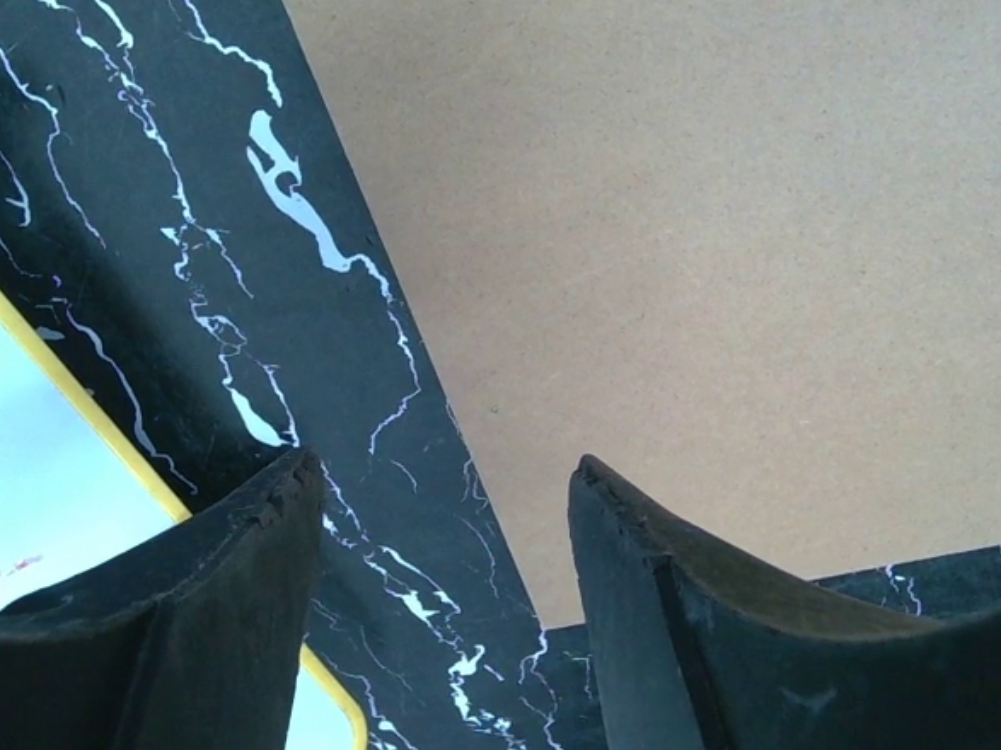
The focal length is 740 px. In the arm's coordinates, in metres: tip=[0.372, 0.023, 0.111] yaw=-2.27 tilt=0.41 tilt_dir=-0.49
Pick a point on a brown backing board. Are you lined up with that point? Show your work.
Brown backing board: pixel (781, 195)
Where the gripper would land: (472, 298)
Offset right in the image ≈ 0.086 m
Offset up in the image ≈ 0.034 m
Image right, in the arm's axes = (cos(yaw), sin(yaw)) = (cos(-2.27), sin(-2.27)) = (-0.644, -0.765)
Image up, in the arm's axes = (-sin(yaw), cos(yaw)) = (0.765, -0.644)
Move = offset right · image right + offset up · image up = 0.086 · (-0.644, -0.765) + 0.034 · (0.765, -0.644) = (-0.029, -0.088) m
Goal = tip + move = (0.372, 0.023) + (-0.029, -0.088) = (0.343, -0.065) m
Distance to move = √((-0.029)² + (-0.088)²) = 0.093 m
Lined up (within 0.02 m)? 0.093 ≥ 0.02, so no
